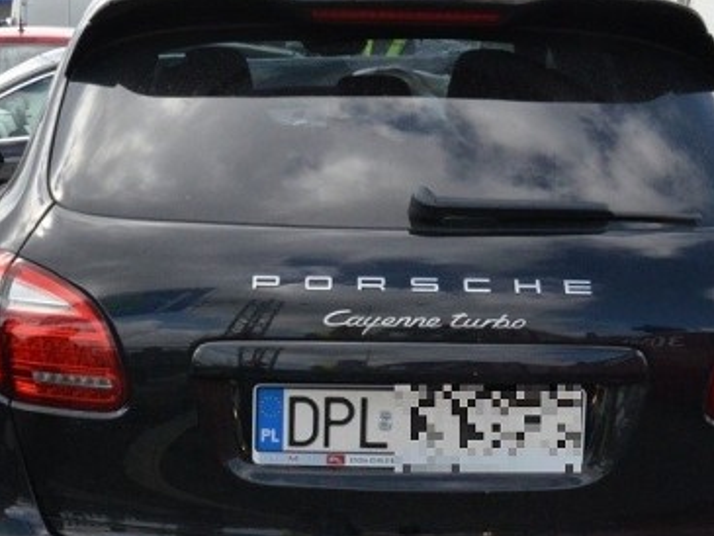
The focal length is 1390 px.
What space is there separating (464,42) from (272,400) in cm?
84

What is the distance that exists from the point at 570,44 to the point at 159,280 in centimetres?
95

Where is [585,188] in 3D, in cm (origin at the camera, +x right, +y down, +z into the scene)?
(40, -14, 253)

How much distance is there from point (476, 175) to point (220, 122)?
1.56 feet

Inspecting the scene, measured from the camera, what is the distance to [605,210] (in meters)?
2.50

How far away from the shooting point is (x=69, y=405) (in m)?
2.35

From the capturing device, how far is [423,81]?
2.66 metres

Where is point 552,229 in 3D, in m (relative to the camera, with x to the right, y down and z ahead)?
(0.34, -0.07, 2.47)

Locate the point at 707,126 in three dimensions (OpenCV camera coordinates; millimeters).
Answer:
(654, -266, 2711)

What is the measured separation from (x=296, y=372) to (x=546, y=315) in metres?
0.43

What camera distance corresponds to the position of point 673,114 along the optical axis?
2699mm

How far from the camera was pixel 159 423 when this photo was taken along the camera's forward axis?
2329 millimetres

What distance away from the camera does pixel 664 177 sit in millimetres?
2594

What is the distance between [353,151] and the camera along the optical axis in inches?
99.6

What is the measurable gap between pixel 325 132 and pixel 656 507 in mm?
872

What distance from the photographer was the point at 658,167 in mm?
2603

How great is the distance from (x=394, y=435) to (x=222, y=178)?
0.55 m

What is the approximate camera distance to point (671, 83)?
276 centimetres
